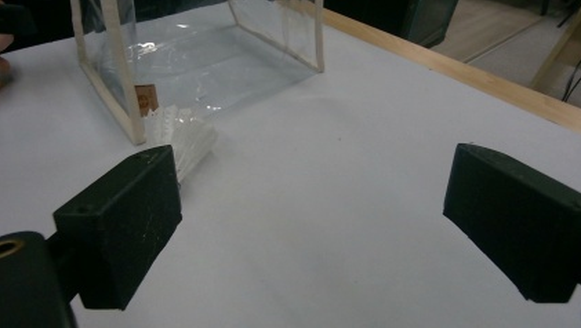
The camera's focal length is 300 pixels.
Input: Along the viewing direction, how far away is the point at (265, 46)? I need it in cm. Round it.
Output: Approx. 46 centimeters
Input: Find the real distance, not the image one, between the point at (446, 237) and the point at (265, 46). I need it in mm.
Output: Approx. 366 millimeters
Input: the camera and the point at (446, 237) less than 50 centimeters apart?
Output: Yes
